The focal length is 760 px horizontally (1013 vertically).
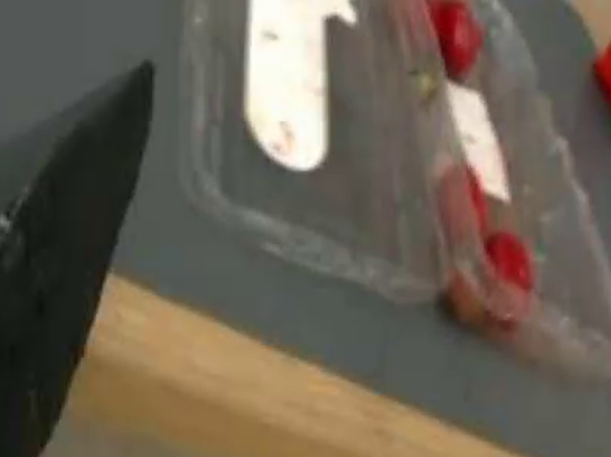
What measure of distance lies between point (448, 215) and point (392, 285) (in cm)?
3.2

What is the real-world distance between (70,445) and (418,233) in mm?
805

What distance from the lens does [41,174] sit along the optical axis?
92 millimetres

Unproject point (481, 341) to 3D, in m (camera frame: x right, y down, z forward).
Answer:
(0.072, 0.034, 0.306)

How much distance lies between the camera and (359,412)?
0.249 metres

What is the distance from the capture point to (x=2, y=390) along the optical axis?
0.086 meters

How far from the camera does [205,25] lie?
0.944 ft

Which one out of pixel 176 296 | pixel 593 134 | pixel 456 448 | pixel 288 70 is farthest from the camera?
pixel 593 134

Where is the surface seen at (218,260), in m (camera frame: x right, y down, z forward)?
(-0.026, 0.007, 0.242)

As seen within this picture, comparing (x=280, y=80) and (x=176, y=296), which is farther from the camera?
(x=280, y=80)

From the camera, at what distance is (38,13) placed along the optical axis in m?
0.242

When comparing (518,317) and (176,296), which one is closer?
(176,296)

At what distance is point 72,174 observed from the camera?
0.099m

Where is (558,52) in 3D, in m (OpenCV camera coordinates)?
(0.192, -0.100, 0.550)

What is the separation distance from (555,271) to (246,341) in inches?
6.74

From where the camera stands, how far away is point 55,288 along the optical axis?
0.315 feet

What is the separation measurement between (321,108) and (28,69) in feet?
0.385

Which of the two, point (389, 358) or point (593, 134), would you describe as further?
point (593, 134)

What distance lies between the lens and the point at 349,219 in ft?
0.941

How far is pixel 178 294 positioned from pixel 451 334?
117 mm

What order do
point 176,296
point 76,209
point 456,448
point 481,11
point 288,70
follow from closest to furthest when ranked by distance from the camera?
point 76,209 < point 176,296 < point 456,448 < point 288,70 < point 481,11

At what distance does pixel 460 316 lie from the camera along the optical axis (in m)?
0.296
